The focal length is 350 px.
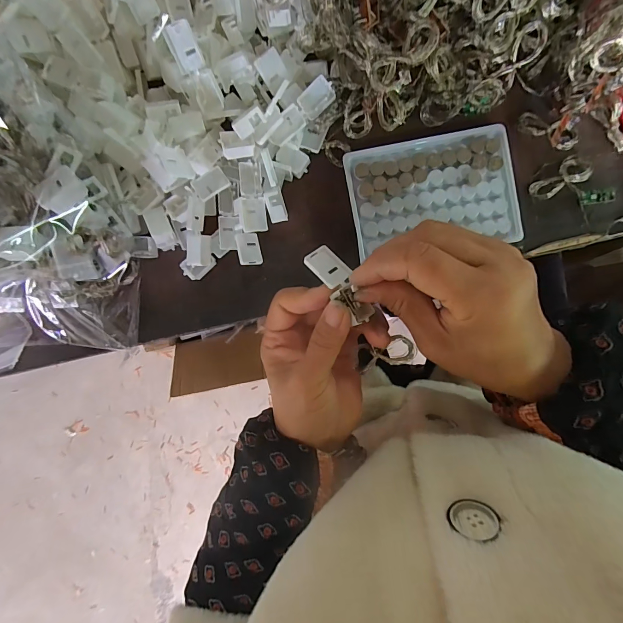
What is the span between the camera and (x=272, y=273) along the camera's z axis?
11.82 inches

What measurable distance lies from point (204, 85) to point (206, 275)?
14.5 cm

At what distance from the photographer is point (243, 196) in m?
0.278

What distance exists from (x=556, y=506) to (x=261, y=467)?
0.562ft

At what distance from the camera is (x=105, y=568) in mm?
1054

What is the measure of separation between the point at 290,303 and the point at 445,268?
10.5cm

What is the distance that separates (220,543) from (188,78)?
35.0 centimetres

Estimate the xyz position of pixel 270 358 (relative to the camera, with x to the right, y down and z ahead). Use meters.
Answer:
(-0.029, 0.034, 0.249)

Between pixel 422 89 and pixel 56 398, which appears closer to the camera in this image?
pixel 422 89

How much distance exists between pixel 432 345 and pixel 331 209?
0.150m

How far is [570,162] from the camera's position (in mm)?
280

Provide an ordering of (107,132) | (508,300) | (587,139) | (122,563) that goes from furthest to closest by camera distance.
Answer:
(122,563)
(587,139)
(107,132)
(508,300)

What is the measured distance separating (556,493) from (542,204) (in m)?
0.220

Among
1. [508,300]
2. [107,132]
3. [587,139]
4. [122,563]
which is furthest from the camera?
[122,563]

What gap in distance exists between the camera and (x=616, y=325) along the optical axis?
0.668 feet

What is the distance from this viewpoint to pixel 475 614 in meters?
0.139

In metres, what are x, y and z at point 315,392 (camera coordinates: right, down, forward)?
(0.003, 0.052, 0.224)

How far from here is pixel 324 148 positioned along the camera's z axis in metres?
0.289

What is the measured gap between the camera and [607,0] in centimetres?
25.0

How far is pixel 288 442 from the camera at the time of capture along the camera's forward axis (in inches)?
9.55

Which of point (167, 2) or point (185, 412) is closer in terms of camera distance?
point (167, 2)

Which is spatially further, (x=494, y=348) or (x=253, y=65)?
(x=253, y=65)

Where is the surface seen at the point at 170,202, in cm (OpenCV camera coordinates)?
(-11.5, -8.9, 28.6)
